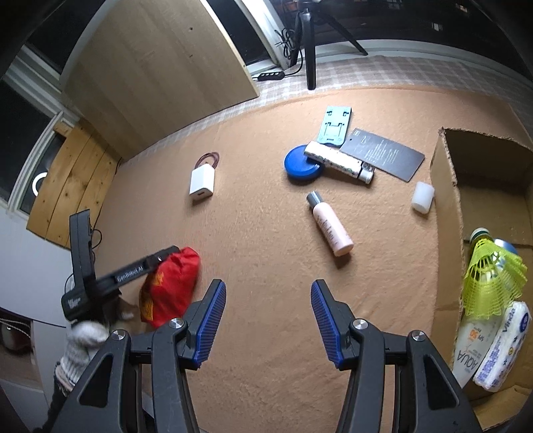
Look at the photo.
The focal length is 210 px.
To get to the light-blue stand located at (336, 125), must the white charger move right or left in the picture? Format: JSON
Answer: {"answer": "right"}
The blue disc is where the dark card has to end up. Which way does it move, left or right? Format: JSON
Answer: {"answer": "left"}
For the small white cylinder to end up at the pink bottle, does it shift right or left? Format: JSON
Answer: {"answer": "left"}
